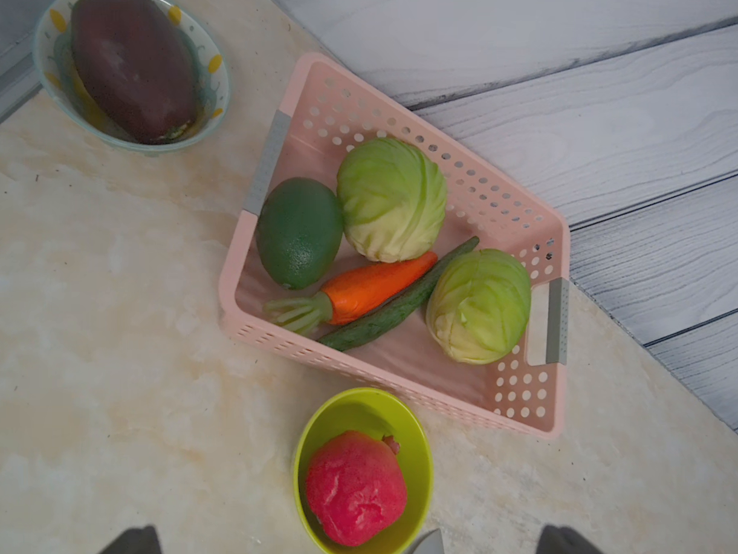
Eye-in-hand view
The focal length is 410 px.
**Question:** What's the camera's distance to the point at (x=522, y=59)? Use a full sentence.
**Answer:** Seen from the camera, the point at (x=522, y=59) lies at a depth of 40 cm.

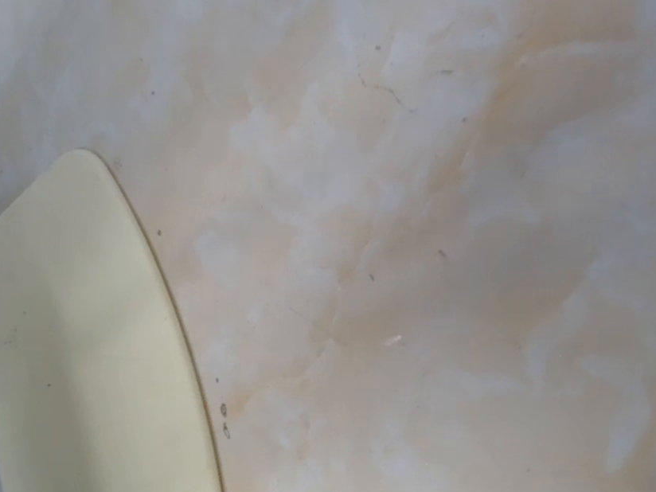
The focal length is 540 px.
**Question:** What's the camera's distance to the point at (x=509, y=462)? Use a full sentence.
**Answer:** Seen from the camera, the point at (x=509, y=462) lies at a depth of 13 cm.

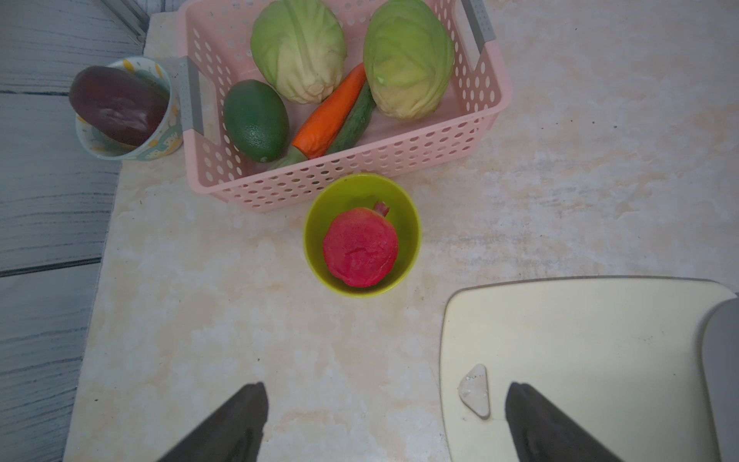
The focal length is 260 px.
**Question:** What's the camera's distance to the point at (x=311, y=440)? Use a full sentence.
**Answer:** Seen from the camera, the point at (x=311, y=440) lies at a depth of 25 cm.

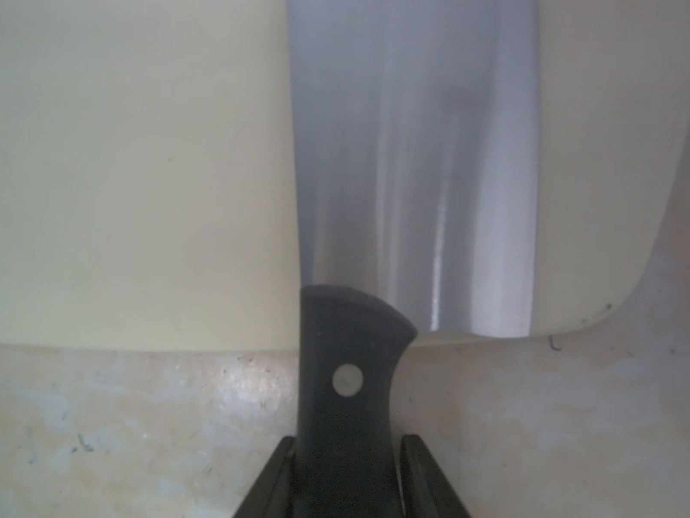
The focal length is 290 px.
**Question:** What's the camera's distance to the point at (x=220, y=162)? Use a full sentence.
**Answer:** Seen from the camera, the point at (x=220, y=162) lies at a depth of 9 cm.

